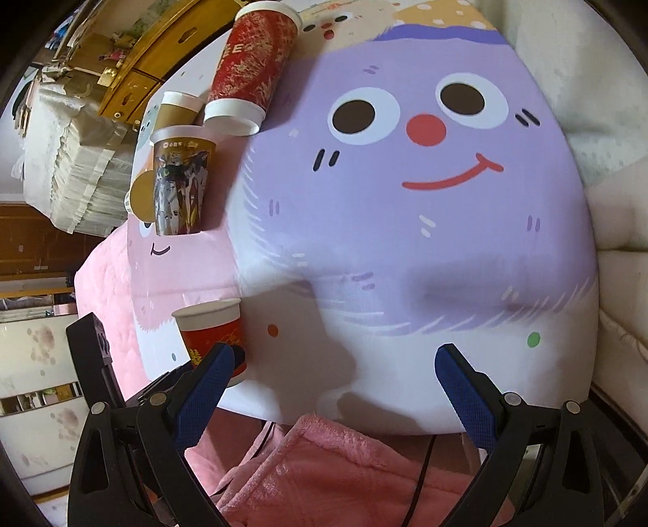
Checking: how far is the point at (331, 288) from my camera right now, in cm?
Approx. 20.8cm.
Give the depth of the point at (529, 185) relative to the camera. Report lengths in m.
Approx. 0.140m.
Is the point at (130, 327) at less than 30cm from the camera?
No.
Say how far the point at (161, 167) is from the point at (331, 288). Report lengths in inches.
Approx. 8.5in.
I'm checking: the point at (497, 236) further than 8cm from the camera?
Yes.
